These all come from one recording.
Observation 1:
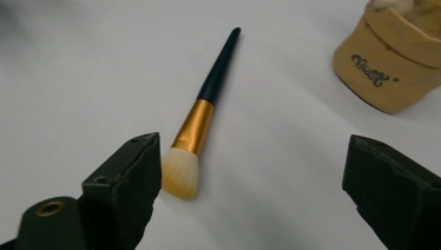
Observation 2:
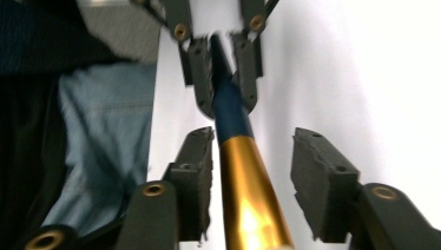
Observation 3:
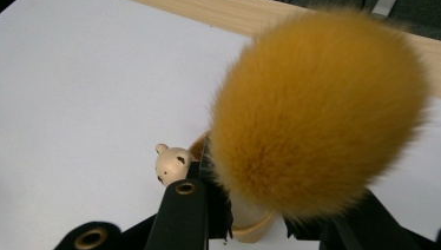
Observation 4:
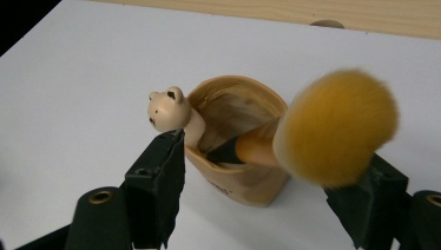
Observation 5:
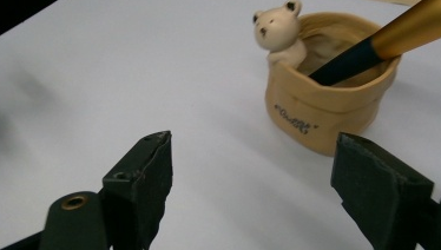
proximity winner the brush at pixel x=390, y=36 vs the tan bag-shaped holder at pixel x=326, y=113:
The brush.
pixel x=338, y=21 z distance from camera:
0.175 m.
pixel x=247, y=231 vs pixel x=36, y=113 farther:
Pixel x=36, y=113.
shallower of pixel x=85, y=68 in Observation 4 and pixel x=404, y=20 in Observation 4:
Pixel x=404, y=20 in Observation 4.
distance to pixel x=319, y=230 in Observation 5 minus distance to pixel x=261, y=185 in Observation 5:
-0.028 m.
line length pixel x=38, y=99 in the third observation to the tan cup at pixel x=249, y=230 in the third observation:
0.349 m.
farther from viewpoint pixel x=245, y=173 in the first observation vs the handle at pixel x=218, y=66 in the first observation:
The handle at pixel x=218, y=66 in the first observation.
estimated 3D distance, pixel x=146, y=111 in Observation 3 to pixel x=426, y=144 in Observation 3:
0.288 m.
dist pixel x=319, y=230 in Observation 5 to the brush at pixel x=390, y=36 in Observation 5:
0.124 m.
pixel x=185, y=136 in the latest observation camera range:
0.240 m.
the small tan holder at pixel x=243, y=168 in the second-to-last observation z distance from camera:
0.143 m.
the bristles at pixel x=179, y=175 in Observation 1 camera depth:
0.179 m.
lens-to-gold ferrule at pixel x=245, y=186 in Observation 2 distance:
0.079 m.
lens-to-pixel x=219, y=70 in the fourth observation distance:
0.295 m.
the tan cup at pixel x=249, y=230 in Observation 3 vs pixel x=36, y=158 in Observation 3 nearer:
The tan cup at pixel x=249, y=230 in Observation 3.
